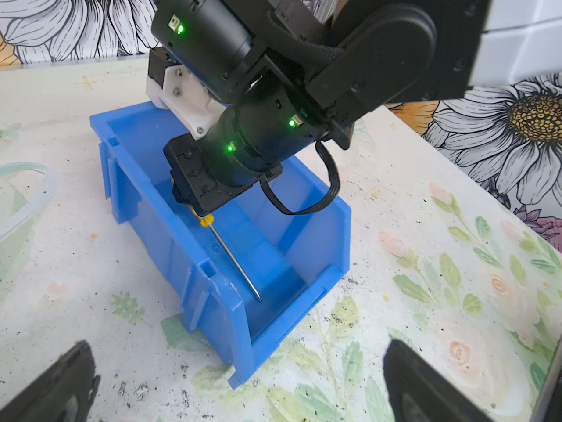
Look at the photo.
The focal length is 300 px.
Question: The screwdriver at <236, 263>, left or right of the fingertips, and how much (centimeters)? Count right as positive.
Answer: -0.3

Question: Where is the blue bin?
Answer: The blue bin is on a table surface with a floral pattern.

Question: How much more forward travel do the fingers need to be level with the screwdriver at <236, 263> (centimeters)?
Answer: 21.0

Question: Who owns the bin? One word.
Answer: Unknown

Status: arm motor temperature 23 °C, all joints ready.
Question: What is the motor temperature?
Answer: 23 °C

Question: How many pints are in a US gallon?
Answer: There are eight pints in a US gallon.

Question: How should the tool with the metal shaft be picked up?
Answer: By its handle.

